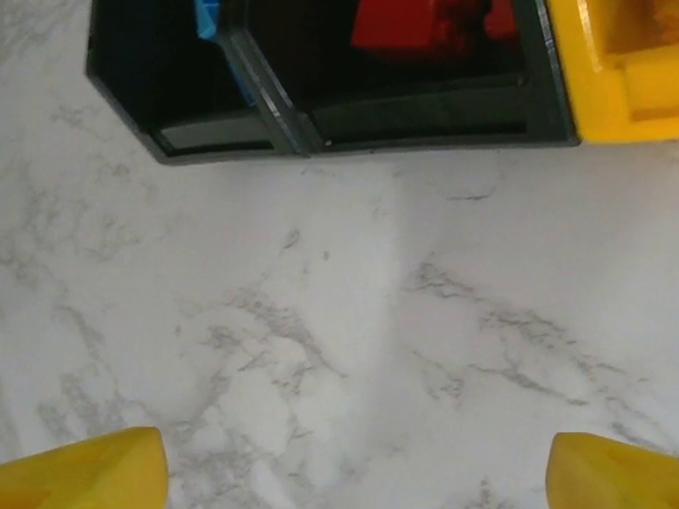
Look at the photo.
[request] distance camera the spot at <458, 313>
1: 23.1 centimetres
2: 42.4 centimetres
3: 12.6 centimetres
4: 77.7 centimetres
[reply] 1
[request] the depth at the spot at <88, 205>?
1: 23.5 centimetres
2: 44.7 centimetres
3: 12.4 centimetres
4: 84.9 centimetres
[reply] 2
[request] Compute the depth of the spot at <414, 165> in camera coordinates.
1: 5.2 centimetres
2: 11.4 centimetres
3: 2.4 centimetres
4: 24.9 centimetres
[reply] 4
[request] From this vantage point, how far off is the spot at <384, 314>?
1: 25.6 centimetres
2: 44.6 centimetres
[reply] 1
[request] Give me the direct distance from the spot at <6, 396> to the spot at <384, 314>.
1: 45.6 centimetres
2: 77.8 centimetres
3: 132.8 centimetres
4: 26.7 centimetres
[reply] 1
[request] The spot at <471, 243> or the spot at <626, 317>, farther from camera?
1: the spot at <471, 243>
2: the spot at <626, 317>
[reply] 1
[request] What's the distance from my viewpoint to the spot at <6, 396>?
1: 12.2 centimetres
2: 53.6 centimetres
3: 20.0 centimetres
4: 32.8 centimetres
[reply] 2
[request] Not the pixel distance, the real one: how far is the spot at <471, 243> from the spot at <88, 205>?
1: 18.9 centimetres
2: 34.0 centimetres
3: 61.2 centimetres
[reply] 2
